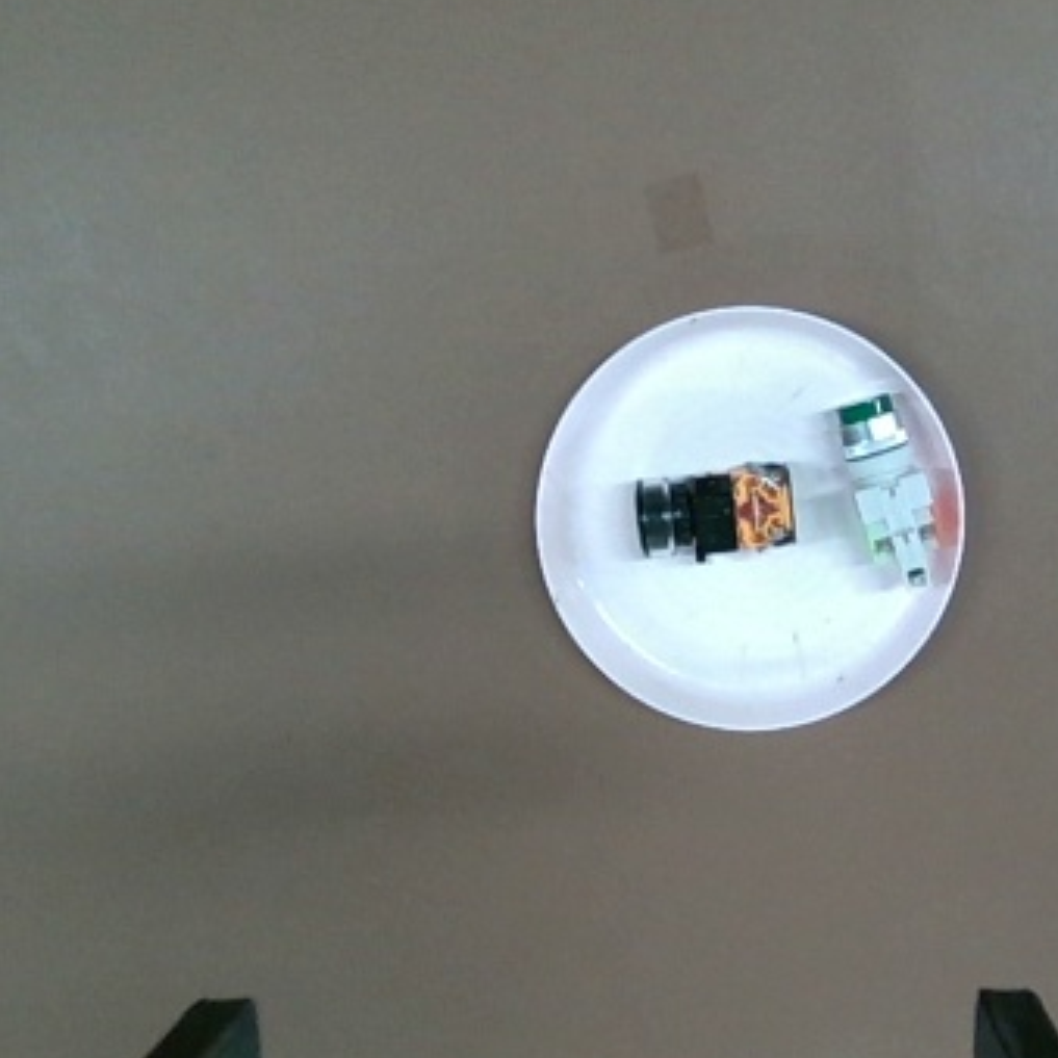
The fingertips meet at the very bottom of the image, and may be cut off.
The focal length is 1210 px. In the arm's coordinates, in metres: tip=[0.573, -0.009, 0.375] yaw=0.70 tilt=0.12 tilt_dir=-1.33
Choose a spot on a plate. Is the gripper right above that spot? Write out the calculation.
Plate: pixel (631, 653)
Where the gripper would land: (721, 548)
Error right in the image ≈ -0.042 m
Error up in the image ≈ -0.052 m
Image right, in the arm's axes = (cos(yaw), sin(yaw)) = (cos(0.70), sin(0.70)) = (0.765, 0.644)
Image up, in the arm's axes = (-sin(yaw), cos(yaw)) = (-0.644, 0.765)
Move = error right × image right + error up × image up = -0.042 × (0.765, 0.644) + (-0.052) × (-0.644, 0.765) = (0.001, -0.067) m
Goal = tip + move = (0.573, -0.009) + (0.001, -0.067) = (0.574, -0.076) m
Distance to move = √(0.001² + (-0.067)²) = 0.067 m
Lined up (within 0.02 m)? 0.067 ≥ 0.02, so no
